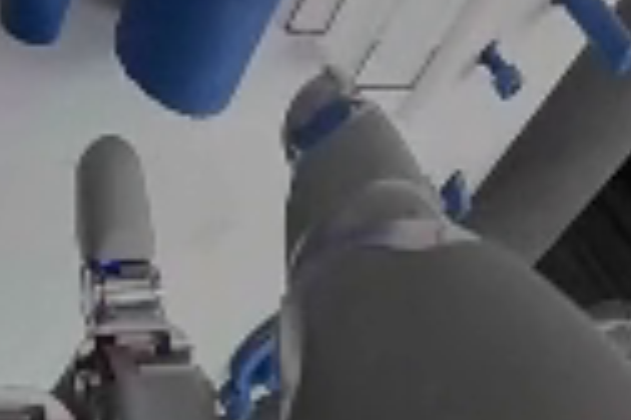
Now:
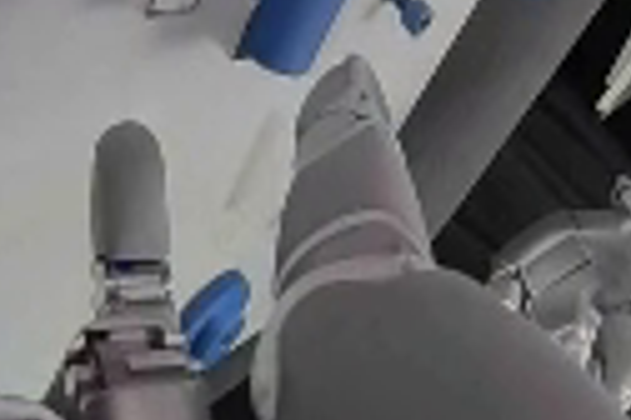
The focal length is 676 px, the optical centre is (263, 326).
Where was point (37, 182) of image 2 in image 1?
[159, 170]
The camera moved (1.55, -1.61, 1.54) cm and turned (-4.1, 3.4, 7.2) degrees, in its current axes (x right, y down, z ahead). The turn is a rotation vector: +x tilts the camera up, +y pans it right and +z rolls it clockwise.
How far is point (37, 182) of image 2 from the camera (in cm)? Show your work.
Same point in image 1: (159, 170)
Lens distortion: too large to triangulate
Depth by eye ~ 19.5 cm
